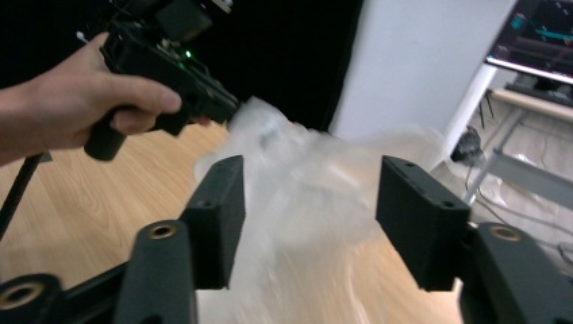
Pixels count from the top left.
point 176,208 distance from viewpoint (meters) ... 0.42
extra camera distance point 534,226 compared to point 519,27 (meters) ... 0.35
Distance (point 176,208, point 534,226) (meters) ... 2.15
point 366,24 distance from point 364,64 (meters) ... 0.23
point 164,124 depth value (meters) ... 0.23
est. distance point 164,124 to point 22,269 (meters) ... 0.23
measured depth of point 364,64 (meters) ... 1.85
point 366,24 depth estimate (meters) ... 1.75
